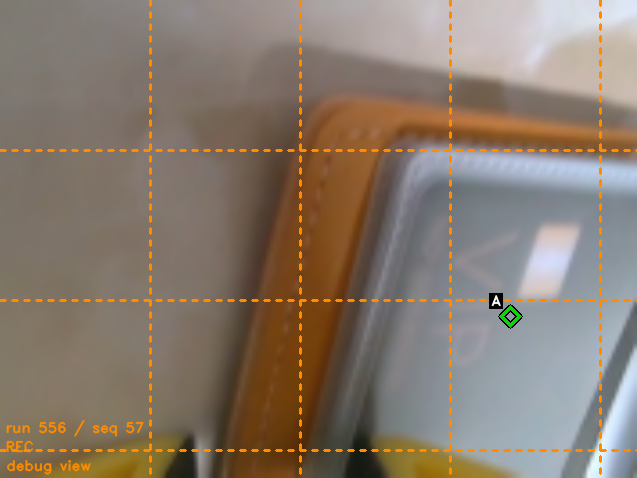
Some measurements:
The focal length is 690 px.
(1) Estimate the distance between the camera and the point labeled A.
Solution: Its depth is about 3.9 inches.
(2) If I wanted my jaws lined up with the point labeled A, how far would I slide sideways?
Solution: My estimate is 1.3 inches to the right.
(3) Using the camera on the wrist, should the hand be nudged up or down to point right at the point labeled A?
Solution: Direction: up.
